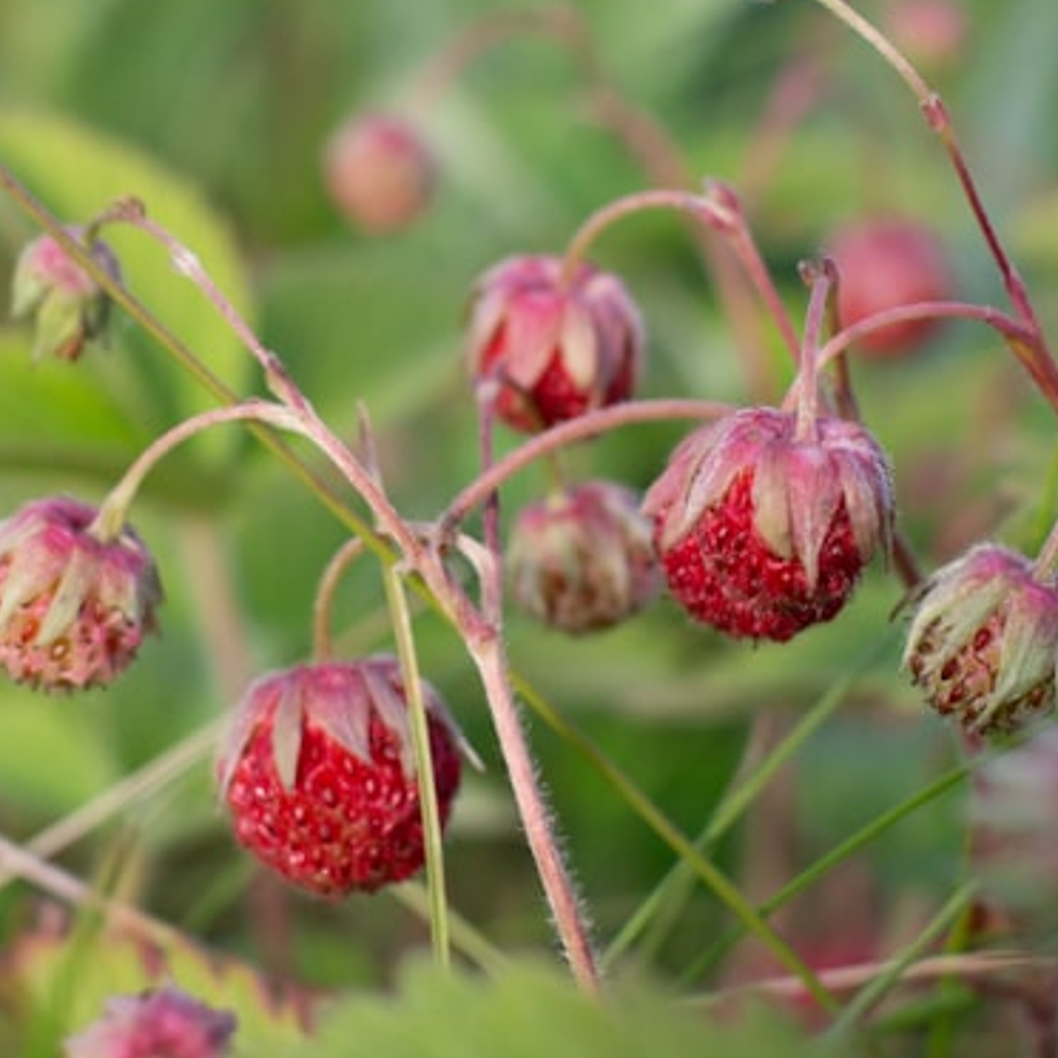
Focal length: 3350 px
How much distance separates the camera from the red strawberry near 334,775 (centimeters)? I'd say 19.0 centimeters.
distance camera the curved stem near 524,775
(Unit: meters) That's 0.177 meters.
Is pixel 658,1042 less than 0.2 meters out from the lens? yes
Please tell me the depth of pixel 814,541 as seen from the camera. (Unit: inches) 7.4 inches.
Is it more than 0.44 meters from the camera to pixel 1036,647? no
